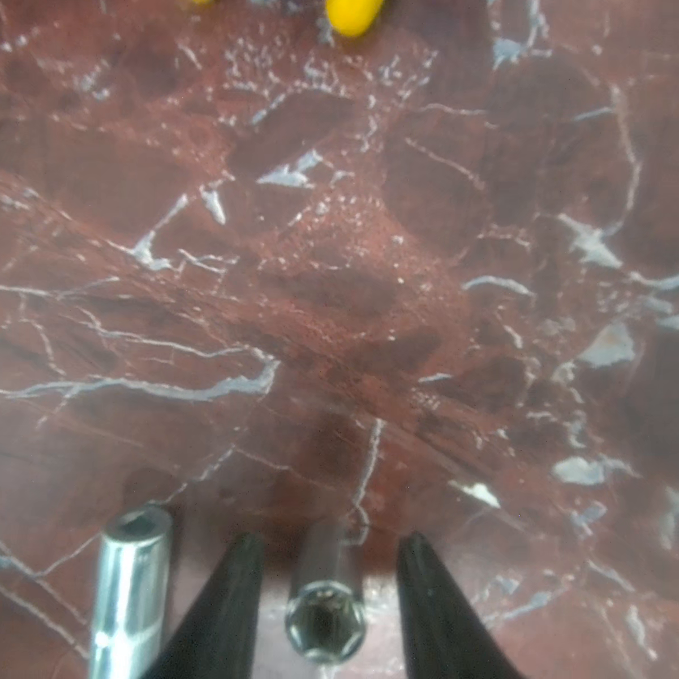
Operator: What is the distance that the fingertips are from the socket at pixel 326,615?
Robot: Around 0.5 inches, I'd say.
